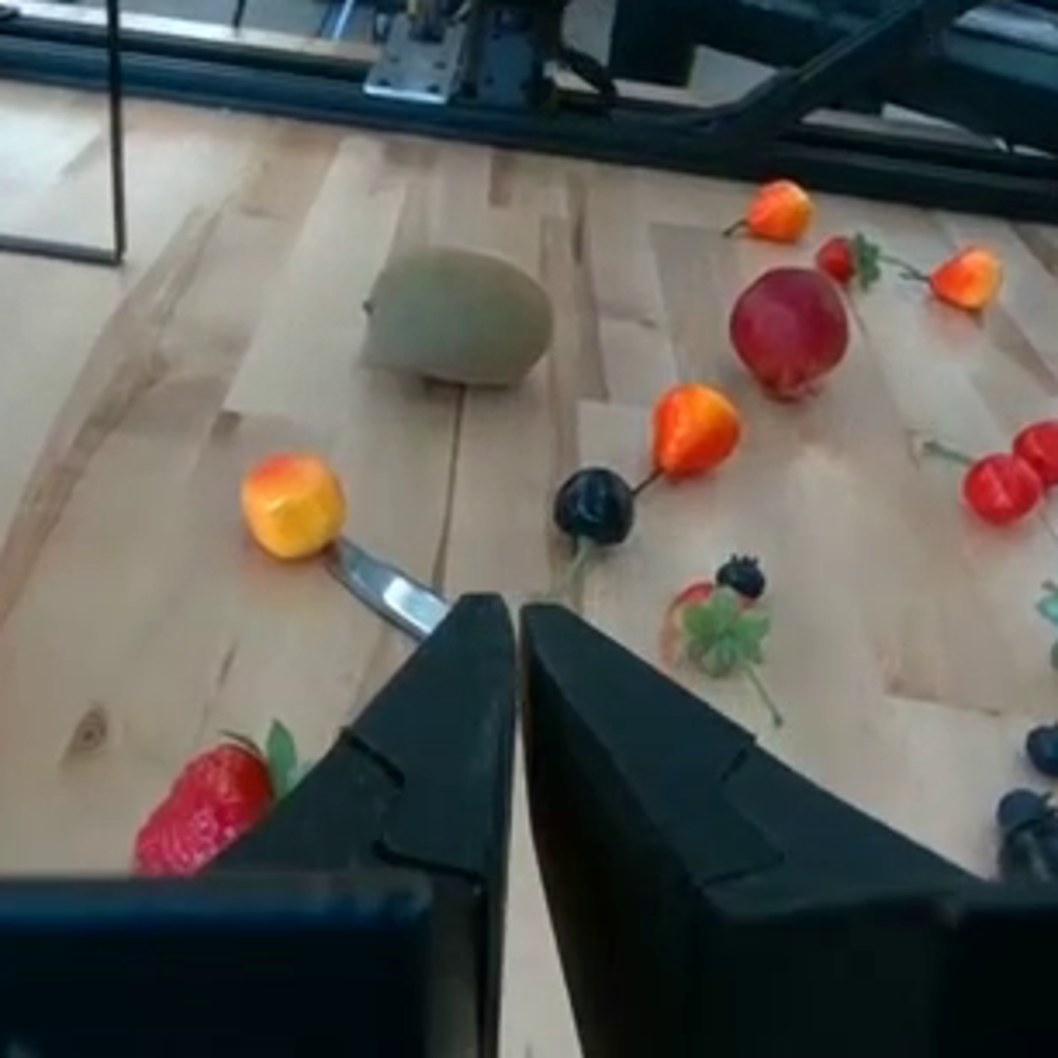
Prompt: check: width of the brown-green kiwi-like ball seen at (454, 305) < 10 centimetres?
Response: Yes

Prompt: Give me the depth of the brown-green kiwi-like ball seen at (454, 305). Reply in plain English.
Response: The camera depth at the brown-green kiwi-like ball seen at (454, 305) is 41.9 centimetres.

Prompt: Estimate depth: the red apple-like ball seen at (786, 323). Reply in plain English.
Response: The camera's distance to the red apple-like ball seen at (786, 323) comes out to 44.6 centimetres.

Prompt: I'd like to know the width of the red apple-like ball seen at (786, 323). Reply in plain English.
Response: The red apple-like ball seen at (786, 323) measures 4.6 centimetres across.

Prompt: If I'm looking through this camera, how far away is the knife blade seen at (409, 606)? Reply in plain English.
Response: Along the camera's viewing axis, the knife blade seen at (409, 606) is 32.8 centimetres out.

